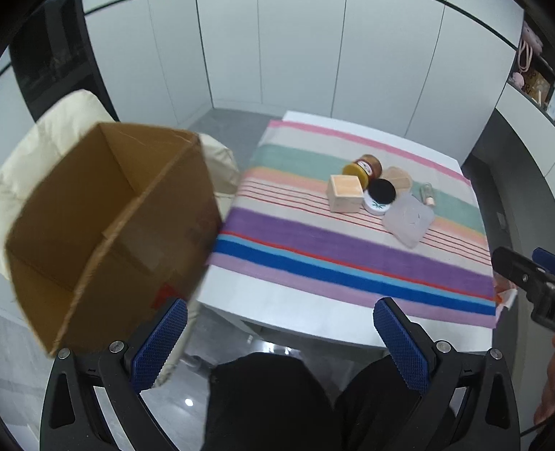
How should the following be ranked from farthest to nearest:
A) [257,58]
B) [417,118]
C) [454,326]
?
1. [257,58]
2. [417,118]
3. [454,326]

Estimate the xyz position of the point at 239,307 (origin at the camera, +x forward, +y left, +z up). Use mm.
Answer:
(294, 54, -114)

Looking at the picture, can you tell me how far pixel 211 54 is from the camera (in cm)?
110.9

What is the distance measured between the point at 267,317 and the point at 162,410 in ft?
2.288

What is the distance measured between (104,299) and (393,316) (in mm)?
229

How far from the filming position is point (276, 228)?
0.362m

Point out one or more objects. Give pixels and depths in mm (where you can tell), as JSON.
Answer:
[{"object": "open cardboard box", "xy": [108, 222], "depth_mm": 395}, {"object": "cream chair", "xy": [47, 143]}]

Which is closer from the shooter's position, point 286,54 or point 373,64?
point 373,64

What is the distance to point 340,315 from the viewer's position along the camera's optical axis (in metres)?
0.284

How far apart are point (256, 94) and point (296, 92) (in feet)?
0.922

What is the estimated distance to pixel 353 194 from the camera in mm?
345

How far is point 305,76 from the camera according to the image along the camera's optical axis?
3.512 ft

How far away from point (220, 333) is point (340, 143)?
69.5cm

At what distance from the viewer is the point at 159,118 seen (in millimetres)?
1081

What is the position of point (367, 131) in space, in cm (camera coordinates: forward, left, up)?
(53.2, -24.4, 25.7)

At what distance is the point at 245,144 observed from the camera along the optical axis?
122.1cm

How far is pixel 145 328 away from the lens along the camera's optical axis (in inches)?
2.80

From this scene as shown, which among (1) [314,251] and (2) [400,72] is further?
(2) [400,72]
